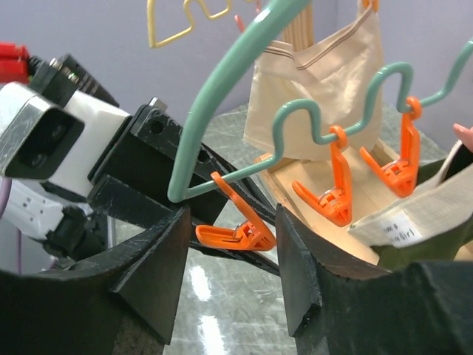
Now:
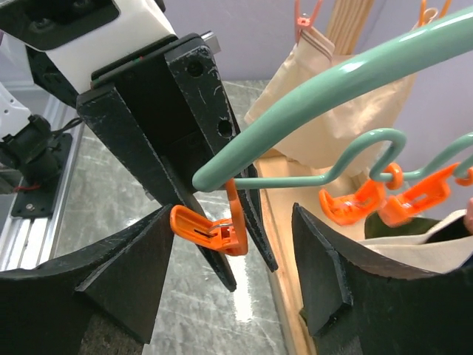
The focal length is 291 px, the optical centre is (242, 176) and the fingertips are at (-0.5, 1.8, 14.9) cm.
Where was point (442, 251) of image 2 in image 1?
[460, 184]
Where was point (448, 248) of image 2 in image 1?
[464, 179]
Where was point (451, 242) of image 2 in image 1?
[464, 173]
